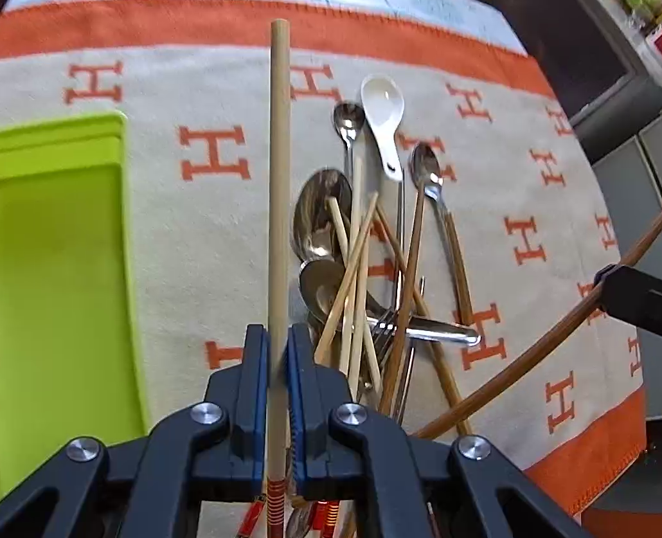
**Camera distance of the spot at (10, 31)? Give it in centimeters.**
21.6cm from the camera.

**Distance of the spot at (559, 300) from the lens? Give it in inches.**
Maybe 13.1in.

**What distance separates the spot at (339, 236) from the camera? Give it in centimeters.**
Depth: 25.1cm.

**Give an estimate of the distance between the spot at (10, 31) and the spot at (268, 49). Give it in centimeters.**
~24.5cm

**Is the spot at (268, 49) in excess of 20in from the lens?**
No.

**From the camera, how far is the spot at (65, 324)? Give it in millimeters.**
190mm.

